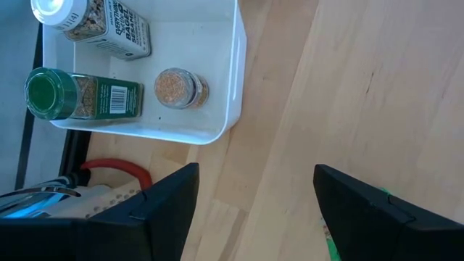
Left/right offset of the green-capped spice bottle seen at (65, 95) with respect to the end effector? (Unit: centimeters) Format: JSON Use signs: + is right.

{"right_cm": -15.1}

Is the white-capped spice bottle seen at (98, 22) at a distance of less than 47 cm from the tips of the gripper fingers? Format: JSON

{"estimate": true}

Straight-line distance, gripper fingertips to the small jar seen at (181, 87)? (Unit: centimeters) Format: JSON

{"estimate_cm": 13.9}

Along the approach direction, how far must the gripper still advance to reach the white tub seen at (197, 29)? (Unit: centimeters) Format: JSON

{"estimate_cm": 20.1}

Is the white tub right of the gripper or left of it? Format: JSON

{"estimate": "left"}

